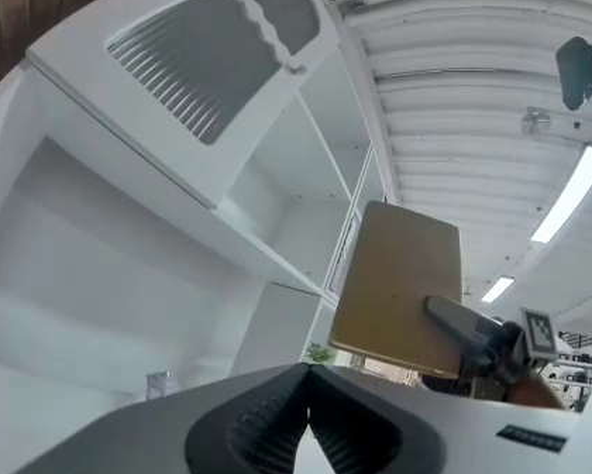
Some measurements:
camera distance the point at column 205, row 332 minus the held book at column 396, row 289 ... 39.0 cm
the point at column 299, row 69 or the point at column 460, row 171 nearer camera ... the point at column 299, row 69
depth to the point at column 110, row 246 ... 40.1 cm
sensor-to-point at column 486, row 264 distance ... 278.8 cm
front-most of the point at column 238, row 138, the point at column 120, row 246 ... the point at column 238, row 138
